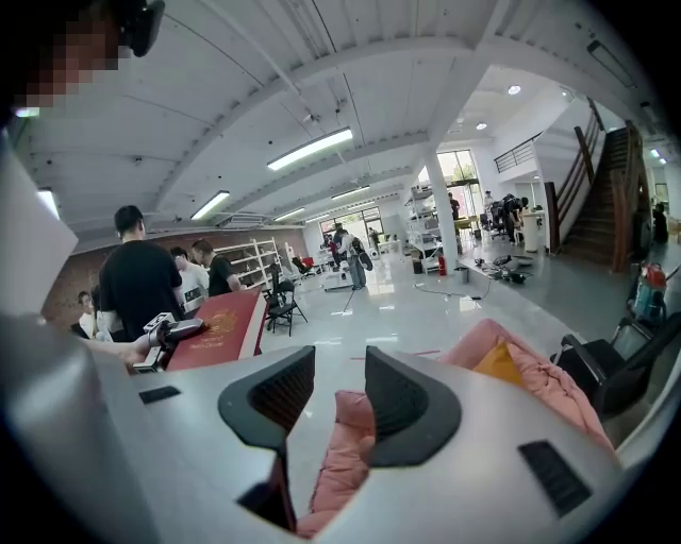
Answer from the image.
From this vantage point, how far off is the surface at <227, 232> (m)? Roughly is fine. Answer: It's roughly 4.3 metres from the lens.
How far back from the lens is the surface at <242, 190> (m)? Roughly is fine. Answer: Looks like 3.1 metres.
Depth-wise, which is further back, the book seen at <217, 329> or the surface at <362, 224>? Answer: The surface at <362, 224> is farther.
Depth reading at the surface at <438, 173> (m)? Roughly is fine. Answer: About 2.6 metres from the camera.
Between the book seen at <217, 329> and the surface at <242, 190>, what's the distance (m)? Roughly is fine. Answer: I'd say 3.9 metres.
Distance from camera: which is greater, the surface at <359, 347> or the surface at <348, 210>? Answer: The farther one is the surface at <348, 210>.
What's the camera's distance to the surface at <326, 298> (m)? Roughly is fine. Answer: The surface at <326, 298> sits about 3.7 metres away.
